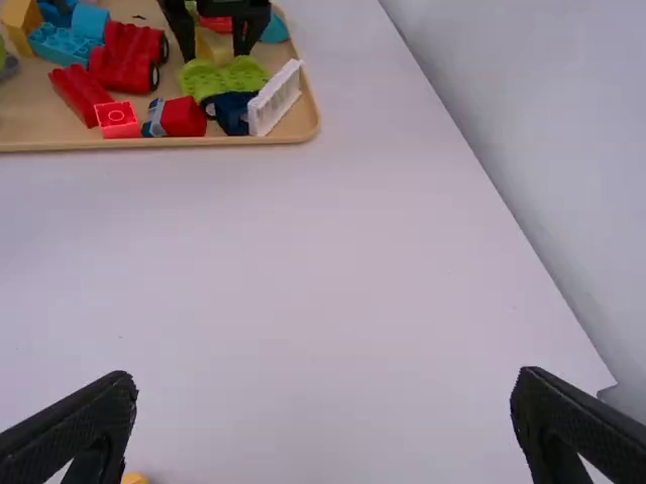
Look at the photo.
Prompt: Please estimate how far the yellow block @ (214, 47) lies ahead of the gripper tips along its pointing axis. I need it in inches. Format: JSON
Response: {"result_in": 15.8}

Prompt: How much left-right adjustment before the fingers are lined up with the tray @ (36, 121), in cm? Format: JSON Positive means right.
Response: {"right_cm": -26.9}

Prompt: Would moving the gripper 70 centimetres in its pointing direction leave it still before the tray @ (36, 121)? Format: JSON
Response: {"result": false}

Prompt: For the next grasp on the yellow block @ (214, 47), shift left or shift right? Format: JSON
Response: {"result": "left"}

